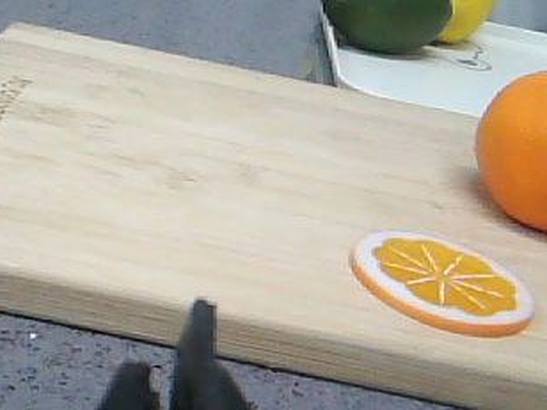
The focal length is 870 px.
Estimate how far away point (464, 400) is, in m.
0.255
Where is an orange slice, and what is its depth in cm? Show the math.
Pixel: (434, 279)
Edges: (352, 253), (532, 314)
Span in the image = √((532 - 352)² + (314 - 253)²) = 190 px
True span ≈ 5.8 cm
Distance = focal length · true span / span in the image = 870 · 5.8 / 190 = 26.6 cm
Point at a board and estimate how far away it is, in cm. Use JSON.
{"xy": [86, 181], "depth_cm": 30.8}
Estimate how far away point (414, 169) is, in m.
0.379
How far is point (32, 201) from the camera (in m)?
0.287
